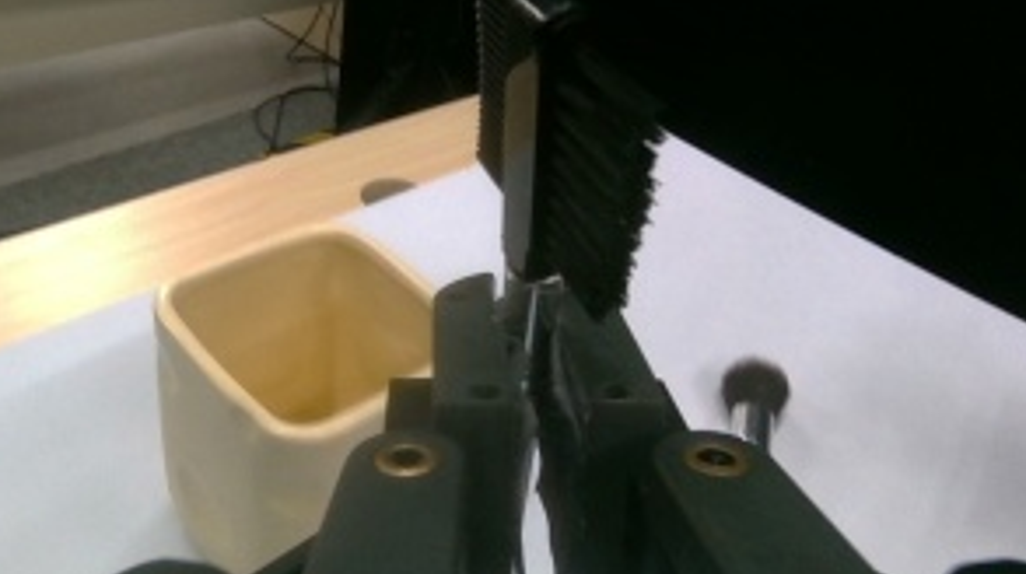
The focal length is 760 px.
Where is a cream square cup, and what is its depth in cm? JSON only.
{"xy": [292, 327], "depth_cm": 29.2}
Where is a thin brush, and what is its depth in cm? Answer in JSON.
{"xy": [544, 127], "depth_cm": 7.9}
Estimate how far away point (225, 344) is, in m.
0.27
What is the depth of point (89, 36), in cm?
142.4
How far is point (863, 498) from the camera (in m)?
0.37
